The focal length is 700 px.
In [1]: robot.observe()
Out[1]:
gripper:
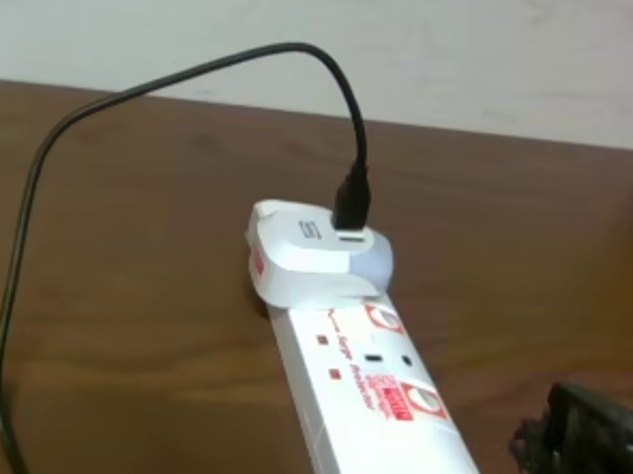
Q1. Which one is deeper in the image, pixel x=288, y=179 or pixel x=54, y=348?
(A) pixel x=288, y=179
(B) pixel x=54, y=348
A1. (A) pixel x=288, y=179

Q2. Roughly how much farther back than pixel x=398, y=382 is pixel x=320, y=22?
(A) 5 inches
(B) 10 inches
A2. (B) 10 inches

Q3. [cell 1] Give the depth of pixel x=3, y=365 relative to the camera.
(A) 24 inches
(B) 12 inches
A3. (B) 12 inches

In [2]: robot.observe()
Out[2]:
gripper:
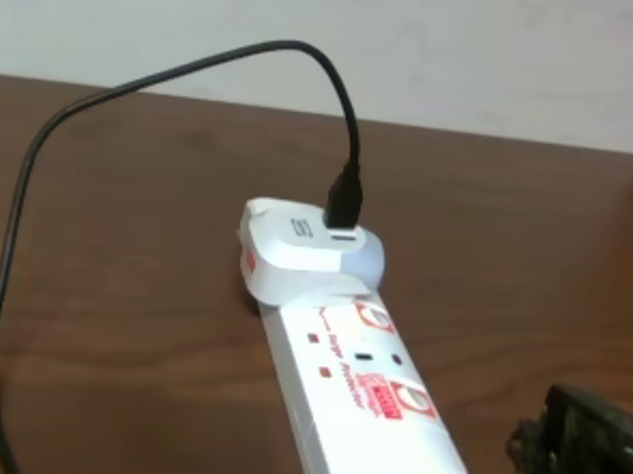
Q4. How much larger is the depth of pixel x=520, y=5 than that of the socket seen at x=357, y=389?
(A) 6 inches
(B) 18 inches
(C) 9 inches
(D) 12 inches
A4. (D) 12 inches

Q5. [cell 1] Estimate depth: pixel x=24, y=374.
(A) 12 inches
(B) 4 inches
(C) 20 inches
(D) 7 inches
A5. (A) 12 inches

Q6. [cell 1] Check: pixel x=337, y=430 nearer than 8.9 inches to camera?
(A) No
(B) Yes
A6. (A) No

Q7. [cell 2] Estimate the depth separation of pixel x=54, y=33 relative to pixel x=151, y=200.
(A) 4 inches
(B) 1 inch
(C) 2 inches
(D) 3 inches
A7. (A) 4 inches

